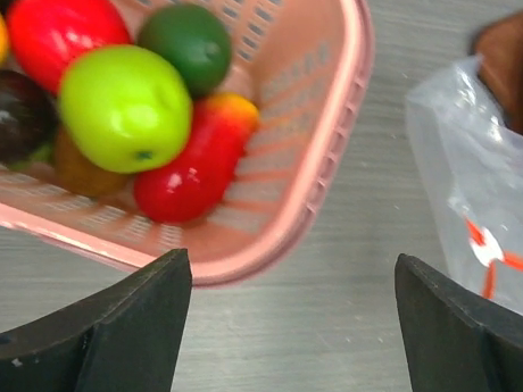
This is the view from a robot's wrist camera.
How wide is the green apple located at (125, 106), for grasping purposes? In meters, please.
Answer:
approx. 0.075 meters
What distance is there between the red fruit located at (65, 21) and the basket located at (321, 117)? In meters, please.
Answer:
approx. 0.186 meters
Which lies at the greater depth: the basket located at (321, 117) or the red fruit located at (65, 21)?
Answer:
the red fruit
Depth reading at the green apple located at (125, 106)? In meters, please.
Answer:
approx. 0.257 meters
